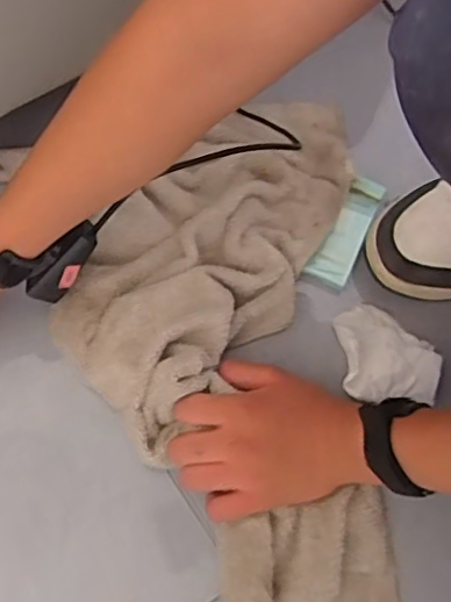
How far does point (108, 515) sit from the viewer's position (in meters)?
0.506

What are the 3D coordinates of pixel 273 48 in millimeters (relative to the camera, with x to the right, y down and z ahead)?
(24, -125, 318)

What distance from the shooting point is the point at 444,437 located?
39.7 centimetres

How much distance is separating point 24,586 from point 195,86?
1.253 ft

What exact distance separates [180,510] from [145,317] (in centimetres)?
15.2

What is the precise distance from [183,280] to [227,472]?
159 mm

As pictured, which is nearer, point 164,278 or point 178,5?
point 178,5

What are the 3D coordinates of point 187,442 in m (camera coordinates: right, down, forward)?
(-0.028, 0.104, 0.483)

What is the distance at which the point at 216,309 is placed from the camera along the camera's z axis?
517mm

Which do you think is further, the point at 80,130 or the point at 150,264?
the point at 150,264

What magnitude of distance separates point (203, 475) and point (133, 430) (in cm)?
6.3

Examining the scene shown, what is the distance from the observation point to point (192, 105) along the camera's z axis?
0.357m

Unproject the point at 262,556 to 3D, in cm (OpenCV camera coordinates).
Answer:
(2.6, 18.2, 47.3)

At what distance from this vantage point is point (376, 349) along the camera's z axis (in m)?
0.543

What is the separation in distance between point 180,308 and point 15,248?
0.144 metres

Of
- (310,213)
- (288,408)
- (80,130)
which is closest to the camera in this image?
(80,130)

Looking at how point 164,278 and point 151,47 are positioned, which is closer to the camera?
point 151,47

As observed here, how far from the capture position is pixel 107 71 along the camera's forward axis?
354mm

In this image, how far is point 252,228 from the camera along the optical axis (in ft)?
1.885

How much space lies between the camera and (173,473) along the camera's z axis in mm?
501

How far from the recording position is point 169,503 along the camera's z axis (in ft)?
1.667

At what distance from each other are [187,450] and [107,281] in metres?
0.154

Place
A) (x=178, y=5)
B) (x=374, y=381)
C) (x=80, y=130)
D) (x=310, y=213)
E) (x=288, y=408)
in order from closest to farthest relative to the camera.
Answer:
(x=178, y=5) < (x=80, y=130) < (x=288, y=408) < (x=374, y=381) < (x=310, y=213)
